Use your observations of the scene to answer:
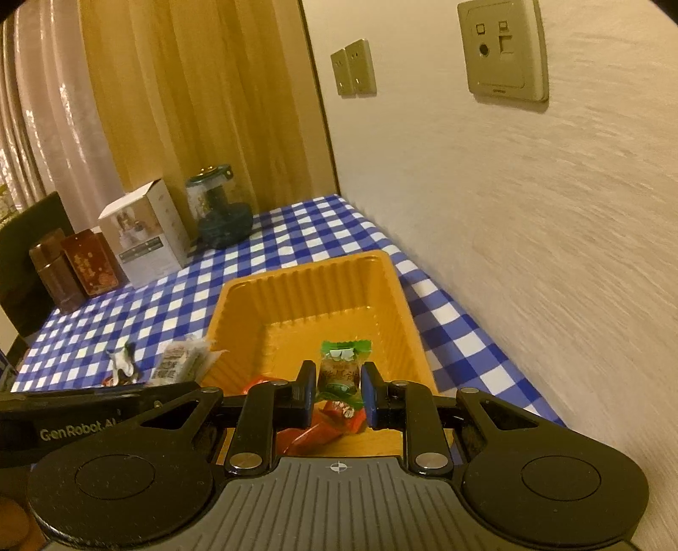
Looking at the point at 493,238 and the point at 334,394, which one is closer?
the point at 334,394

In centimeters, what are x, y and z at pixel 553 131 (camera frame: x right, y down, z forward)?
(14.5, -10.8, 15.6)

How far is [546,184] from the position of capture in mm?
182

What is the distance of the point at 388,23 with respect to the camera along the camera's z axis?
271 millimetres

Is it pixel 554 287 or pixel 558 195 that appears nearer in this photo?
pixel 558 195

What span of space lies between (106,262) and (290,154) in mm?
498

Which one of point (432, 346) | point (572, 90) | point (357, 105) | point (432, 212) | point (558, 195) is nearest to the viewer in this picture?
point (572, 90)

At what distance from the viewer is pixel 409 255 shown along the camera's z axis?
488mm

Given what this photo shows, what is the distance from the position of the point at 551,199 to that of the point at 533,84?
84 millimetres

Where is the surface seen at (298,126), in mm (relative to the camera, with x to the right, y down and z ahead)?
(-90, -382, 655)

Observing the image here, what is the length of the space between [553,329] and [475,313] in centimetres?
12.6

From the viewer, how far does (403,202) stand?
44.5 centimetres

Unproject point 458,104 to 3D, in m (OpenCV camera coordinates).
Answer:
(0.112, -0.174, 0.239)

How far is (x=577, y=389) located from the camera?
0.198m

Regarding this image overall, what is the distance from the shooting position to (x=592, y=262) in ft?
0.533

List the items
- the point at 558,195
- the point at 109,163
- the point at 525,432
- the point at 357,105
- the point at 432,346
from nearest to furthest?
the point at 525,432 → the point at 558,195 → the point at 432,346 → the point at 357,105 → the point at 109,163

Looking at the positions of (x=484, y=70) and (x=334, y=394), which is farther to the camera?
(x=484, y=70)

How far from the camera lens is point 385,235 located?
1.850 feet

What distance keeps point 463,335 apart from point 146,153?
719 millimetres

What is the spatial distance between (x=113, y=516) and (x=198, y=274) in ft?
1.957

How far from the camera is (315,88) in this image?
24.11 inches

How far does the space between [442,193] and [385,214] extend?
20.3cm

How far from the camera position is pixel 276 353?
372 millimetres
